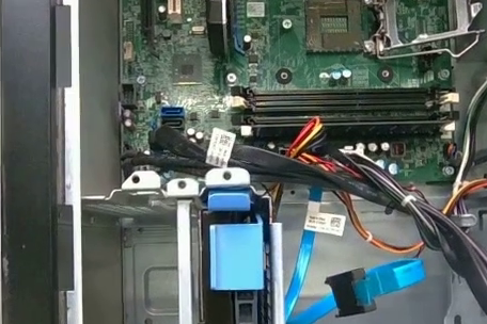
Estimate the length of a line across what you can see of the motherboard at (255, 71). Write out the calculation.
Real size ≈ 24.3 cm
Endpoints: (121, 71), (452, 71)
Size in pixels = 452 - 121 = 331 px
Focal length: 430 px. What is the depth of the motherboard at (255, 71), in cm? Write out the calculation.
Depth = focal length · real size / size in pixels = 430 · 24.3 / 331 = 31.6 cm
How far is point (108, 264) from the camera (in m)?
0.28
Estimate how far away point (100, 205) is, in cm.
20.4
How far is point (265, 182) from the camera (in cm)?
25.5
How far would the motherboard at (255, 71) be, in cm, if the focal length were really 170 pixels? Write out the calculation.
Depth = focal length · real size / size in pixels = 170 · 24.3 / 331 = 12.5 cm
